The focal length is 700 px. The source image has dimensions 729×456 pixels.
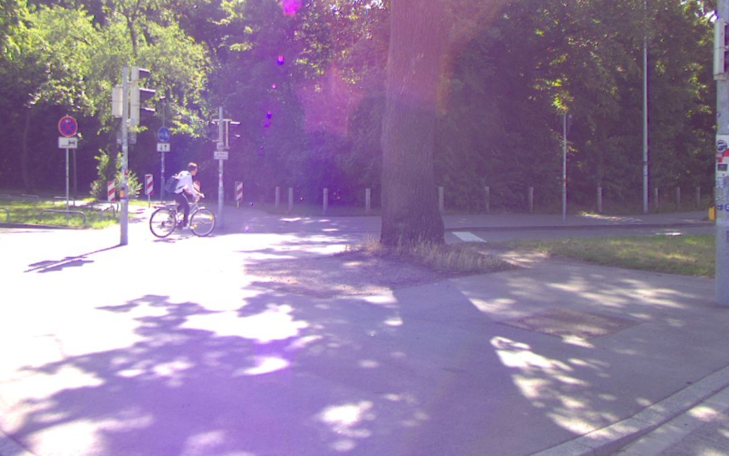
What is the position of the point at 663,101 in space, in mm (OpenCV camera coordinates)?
(12236, -5126, 30996)

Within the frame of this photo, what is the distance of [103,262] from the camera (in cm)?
1027

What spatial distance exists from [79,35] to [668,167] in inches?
1047

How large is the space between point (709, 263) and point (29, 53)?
34.9m

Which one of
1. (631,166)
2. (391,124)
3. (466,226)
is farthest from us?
(631,166)

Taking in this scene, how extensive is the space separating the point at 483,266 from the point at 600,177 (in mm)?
20021

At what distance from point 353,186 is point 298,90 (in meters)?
5.50

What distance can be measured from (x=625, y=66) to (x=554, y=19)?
8.41 m

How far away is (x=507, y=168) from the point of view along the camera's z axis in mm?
26886

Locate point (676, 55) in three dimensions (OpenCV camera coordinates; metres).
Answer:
(12.54, -6.83, 30.44)

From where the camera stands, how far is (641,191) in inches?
1232

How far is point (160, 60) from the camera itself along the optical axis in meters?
29.2

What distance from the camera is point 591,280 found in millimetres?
9578

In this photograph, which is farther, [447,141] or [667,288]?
[447,141]

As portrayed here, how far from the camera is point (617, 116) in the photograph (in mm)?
31159

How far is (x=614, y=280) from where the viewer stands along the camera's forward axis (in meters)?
9.68

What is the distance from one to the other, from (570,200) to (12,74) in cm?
3399

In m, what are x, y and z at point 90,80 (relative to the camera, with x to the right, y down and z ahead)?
(-11.28, -5.83, 27.26)

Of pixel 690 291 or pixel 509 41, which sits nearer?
pixel 690 291

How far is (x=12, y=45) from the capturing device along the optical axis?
32.1 meters

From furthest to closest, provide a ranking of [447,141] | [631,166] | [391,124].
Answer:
1. [631,166]
2. [447,141]
3. [391,124]

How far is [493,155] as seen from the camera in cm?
2728

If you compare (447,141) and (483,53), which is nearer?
(483,53)
